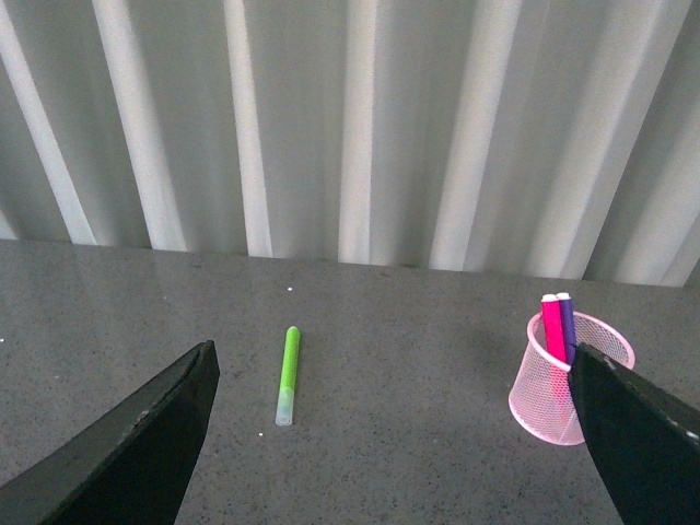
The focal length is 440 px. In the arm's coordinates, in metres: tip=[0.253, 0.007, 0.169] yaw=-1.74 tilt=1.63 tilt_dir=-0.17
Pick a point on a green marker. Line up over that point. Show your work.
Green marker: at (286, 401)
Where the gripper would land: below the image
Offset right in the image ≈ -0.064 m
Offset up in the image ≈ 0.246 m
Image right, in the arm's axes = (cos(yaw), sin(yaw)) = (cos(-1.74), sin(-1.74)) = (-0.168, -0.986)
Image up, in the arm's axes = (-sin(yaw), cos(yaw)) = (0.986, -0.168)
Move = offset right * image right + offset up * image up = -0.064 * (-0.168, -0.986) + 0.246 * (0.986, -0.168) = (0.253, 0.022) m
Target = tip + move = (0.253, 0.007) + (0.253, 0.022) = (0.506, 0.029) m
Distance to move = sqrt(0.253^2 + 0.022^2) = 0.254 m
Lined up before moving (within 0.02 m)? 0.254 >= 0.02, so no
